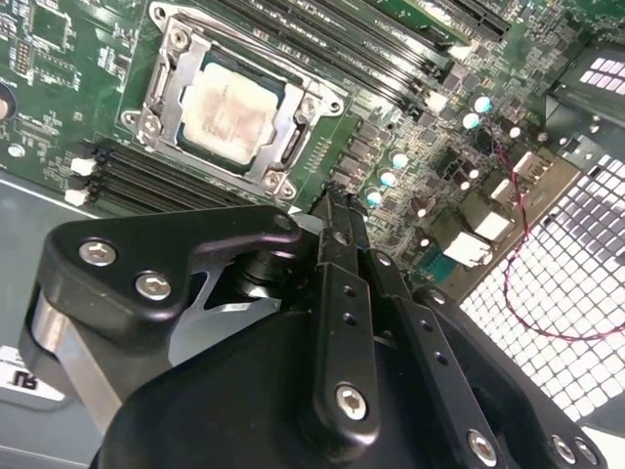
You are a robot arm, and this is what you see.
Input: From the camera's point of view, is the spot at pixel (278,427) or the spot at pixel (482,393) farther away?
Output: The spot at pixel (482,393)
Input: From the camera's point of view, is the spot at pixel (172,330) or the spot at pixel (27,59) farther away?
Output: The spot at pixel (27,59)
Input: In this image, is the spot at pixel (547,186) over 10 centimetres away from the camera? (yes/no)
Output: Yes
Input: What is the depth value of the spot at pixel (69,69)?
Output: 19.2 centimetres
Input: From where this photo was taken, how far away is the spot at pixel (525,291)?
Output: 19.0 centimetres
Input: The spot at pixel (278,427) from the spot at pixel (482,393), distance?
Output: 5.9 centimetres
Input: Q: distance between the spot at pixel (27,59) and the spot at pixel (69,69)?
Output: 2.0 centimetres
